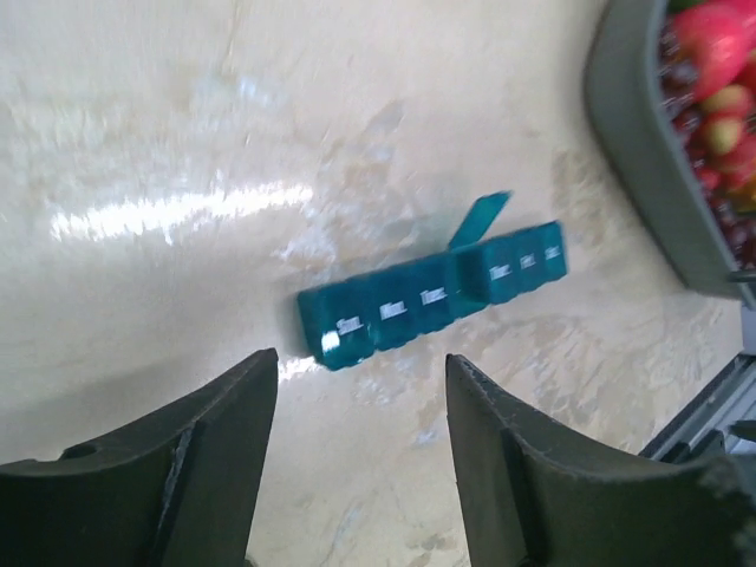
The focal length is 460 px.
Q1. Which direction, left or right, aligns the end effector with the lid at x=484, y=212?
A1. right

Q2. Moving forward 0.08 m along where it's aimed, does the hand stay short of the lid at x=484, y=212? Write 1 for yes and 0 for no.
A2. 1

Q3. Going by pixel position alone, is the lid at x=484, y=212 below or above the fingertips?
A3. above

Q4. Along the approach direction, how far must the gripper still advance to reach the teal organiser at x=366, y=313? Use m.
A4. 0.060

